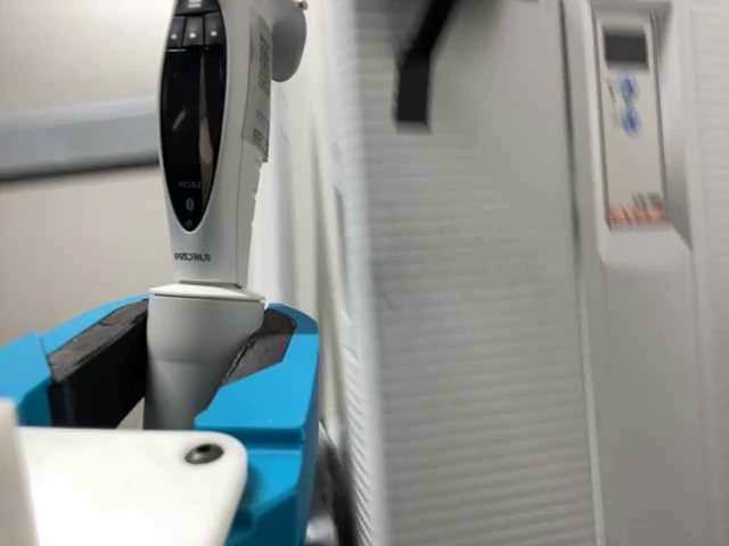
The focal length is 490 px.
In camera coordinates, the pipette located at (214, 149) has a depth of 10.9 cm.
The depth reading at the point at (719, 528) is 29.0 cm.
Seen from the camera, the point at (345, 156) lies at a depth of 26.3 cm.
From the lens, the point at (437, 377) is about 26.3 cm away.
